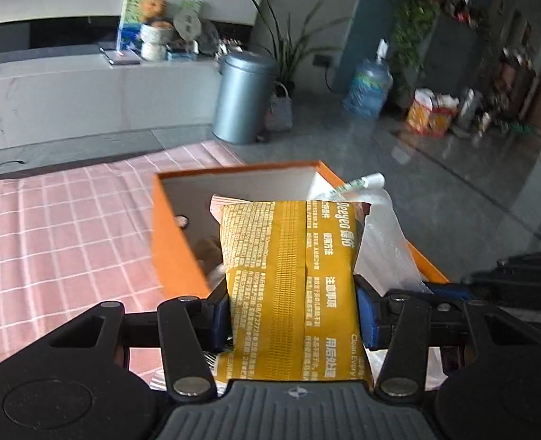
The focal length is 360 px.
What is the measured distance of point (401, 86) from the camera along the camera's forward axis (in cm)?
246.4

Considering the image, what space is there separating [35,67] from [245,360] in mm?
1522

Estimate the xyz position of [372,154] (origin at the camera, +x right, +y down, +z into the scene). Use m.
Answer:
(0.571, -0.366, 1.903)

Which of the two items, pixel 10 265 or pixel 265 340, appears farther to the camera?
pixel 10 265

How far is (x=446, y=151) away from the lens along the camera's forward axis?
2318mm

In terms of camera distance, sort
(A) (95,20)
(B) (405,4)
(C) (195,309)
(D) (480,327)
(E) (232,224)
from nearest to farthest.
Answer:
(D) (480,327) < (C) (195,309) < (E) (232,224) < (A) (95,20) < (B) (405,4)

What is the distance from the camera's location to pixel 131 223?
1.364 feet

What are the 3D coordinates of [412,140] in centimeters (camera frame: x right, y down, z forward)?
(98.3, -54.7, 227.8)

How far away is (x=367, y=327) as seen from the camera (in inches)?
4.04

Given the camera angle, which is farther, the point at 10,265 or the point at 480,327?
the point at 10,265

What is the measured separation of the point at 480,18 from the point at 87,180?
3502 millimetres

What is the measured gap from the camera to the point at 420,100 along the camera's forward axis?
8.001ft

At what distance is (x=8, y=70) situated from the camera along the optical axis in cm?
103.0

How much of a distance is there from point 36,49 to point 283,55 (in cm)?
127.1

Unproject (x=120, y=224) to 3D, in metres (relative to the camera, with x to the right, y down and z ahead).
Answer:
(-0.185, 0.008, 0.409)

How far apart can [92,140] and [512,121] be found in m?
5.019

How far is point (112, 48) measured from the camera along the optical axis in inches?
55.48

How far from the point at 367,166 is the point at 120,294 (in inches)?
63.40

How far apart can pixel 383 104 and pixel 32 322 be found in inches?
108.07

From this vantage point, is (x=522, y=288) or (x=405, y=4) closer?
(x=522, y=288)

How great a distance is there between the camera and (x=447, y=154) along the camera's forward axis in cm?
224.9

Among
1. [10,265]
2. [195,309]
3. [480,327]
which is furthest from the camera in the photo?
[10,265]

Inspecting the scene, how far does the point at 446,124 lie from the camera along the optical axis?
2.544 metres
